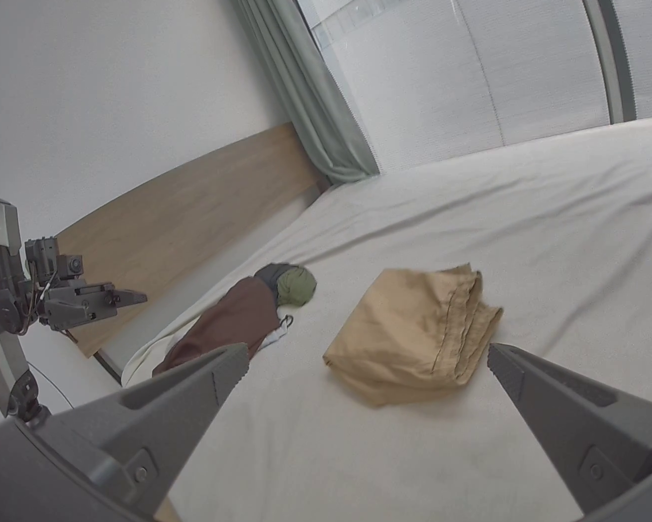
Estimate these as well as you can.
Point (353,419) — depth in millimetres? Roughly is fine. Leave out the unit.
344
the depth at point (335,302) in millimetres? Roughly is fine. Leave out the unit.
596
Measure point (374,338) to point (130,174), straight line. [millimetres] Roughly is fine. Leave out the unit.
1074
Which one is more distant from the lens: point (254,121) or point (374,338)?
point (254,121)
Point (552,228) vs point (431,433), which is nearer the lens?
point (431,433)
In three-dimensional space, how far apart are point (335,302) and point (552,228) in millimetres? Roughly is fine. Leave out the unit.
501
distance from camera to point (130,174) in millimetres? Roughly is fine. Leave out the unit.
870
